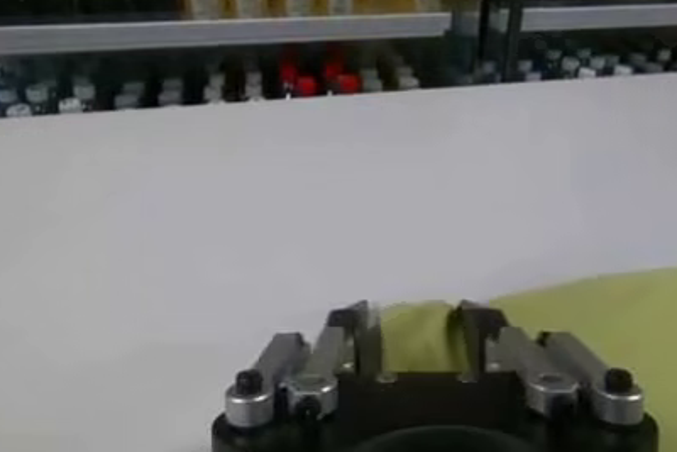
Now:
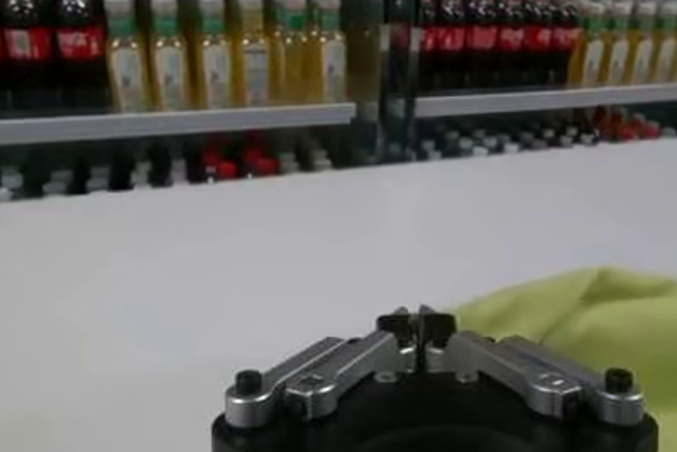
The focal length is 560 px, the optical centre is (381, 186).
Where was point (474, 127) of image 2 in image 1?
[579, 46]
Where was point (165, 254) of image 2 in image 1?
[252, 187]
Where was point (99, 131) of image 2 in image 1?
[168, 39]
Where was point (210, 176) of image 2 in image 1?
[288, 93]
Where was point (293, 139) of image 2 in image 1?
[375, 54]
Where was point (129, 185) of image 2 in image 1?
[203, 99]
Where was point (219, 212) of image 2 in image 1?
[315, 135]
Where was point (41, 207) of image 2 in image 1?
[104, 121]
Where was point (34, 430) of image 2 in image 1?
[87, 442]
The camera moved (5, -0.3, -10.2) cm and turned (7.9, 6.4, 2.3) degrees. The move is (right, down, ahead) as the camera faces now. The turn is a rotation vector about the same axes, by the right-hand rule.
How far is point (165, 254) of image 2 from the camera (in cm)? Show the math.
Same point in image 1: (252, 187)
Lens distortion: small
Corrected for the turn = (252, 187) rotated by (-7.9, -6.4, -2.3) degrees = (184, 273)
Disparity in x = 184 − 165 = 19 px
Pixels from centre = 184 − 381 = -197 px
Depth = (focal length × move right − pixels from centre × move ahead) / disparity = (560 × 5 − (-197) × (-10.2)) / 19 = (2800 − 2009.4) / 19 = 790.6 / 19 = 41.6 cm
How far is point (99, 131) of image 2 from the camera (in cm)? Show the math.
Same point in image 1: (168, 39)
Lens distortion: small
Corrected for the turn = (168, 39) rotated by (-7.9, -6.4, -2.3) degrees = (95, 124)
Disparity in y = 124 − 131 = -7 px, too small to triangulate
Depth by eye ≈ 93.4 cm
